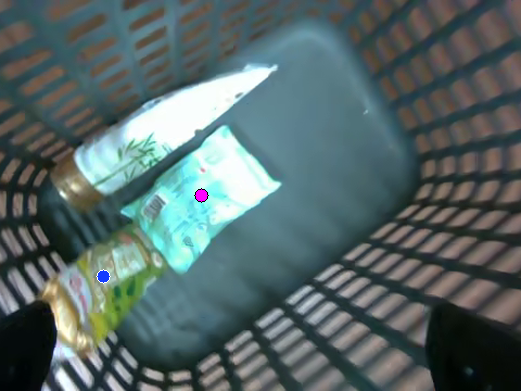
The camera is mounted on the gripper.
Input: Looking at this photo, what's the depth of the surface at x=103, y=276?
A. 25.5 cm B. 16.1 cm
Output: A
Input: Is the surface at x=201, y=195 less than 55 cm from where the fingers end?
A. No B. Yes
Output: B
